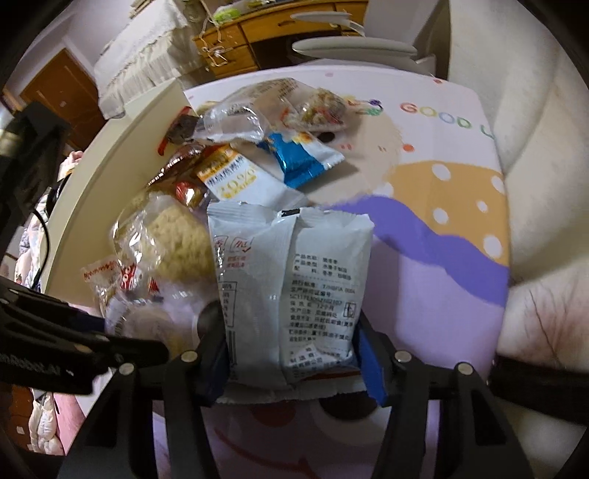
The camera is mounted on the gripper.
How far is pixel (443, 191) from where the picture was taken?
About 0.143 m.
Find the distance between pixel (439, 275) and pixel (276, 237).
About 0.107 m.
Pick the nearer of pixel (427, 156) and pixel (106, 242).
Pixel (427, 156).
